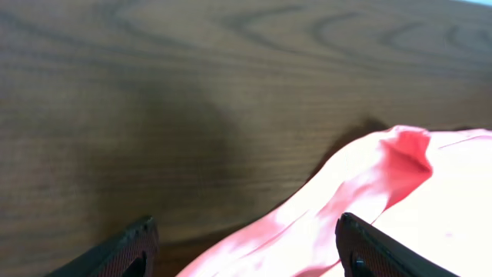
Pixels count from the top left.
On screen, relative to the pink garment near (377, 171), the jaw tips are lower.
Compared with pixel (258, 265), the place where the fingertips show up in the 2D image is higher.
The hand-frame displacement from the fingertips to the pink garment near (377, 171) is 0.116 m right, 0.052 m down and 0.116 m forward.
